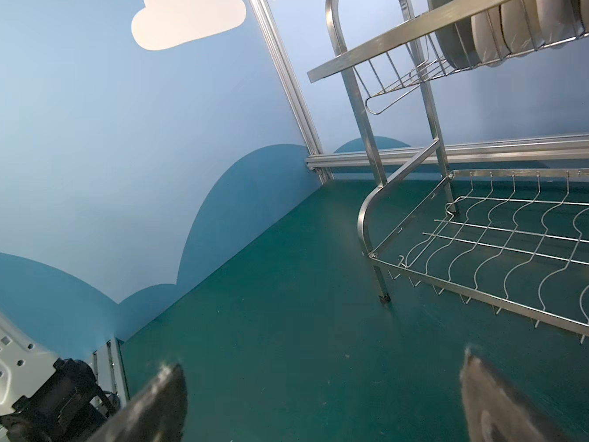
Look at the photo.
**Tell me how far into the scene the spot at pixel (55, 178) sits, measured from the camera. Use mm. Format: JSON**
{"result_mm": 639}

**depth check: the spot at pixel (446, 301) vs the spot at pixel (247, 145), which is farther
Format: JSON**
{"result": "spot at pixel (247, 145)"}

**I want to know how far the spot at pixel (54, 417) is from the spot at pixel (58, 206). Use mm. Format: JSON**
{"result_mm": 406}

